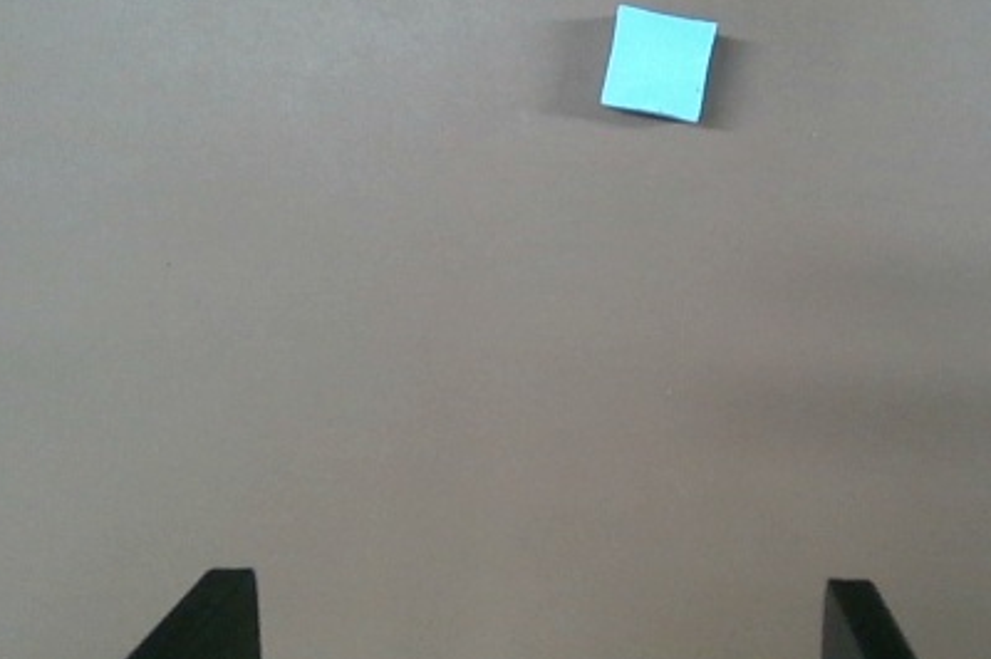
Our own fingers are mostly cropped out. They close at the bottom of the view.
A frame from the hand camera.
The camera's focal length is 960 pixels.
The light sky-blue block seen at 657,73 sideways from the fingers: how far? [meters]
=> Right by 0.042m.
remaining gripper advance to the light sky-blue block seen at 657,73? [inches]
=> 16.5in.
